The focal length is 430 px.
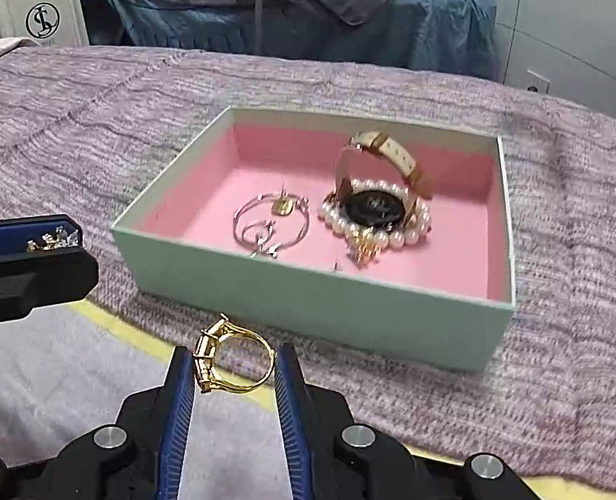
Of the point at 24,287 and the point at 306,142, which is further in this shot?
the point at 306,142

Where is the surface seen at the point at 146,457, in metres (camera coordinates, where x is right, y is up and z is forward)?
(-0.030, -0.040, 0.071)

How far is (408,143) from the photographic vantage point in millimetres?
276

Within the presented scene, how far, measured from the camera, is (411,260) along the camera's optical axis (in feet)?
0.802

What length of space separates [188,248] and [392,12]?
789mm

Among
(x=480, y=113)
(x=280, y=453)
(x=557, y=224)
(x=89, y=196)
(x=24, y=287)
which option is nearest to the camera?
(x=24, y=287)

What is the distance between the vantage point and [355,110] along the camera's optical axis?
382mm

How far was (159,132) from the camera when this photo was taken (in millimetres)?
373

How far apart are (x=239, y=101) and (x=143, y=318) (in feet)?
0.882

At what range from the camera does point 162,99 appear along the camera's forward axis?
41.7cm

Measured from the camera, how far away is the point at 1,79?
49.7 centimetres

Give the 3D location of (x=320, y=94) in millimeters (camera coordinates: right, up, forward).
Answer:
(16, 153, 404)

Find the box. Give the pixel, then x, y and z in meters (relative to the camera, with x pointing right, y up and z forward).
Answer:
(328,297), at (0.009, -0.020, 0.182)

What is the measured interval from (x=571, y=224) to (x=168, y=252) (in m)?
0.256

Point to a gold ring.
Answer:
[232, 357]

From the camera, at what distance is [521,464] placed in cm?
15.0

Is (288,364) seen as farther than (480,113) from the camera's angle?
No

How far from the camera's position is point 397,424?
0.564 feet

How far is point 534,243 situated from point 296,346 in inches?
6.43
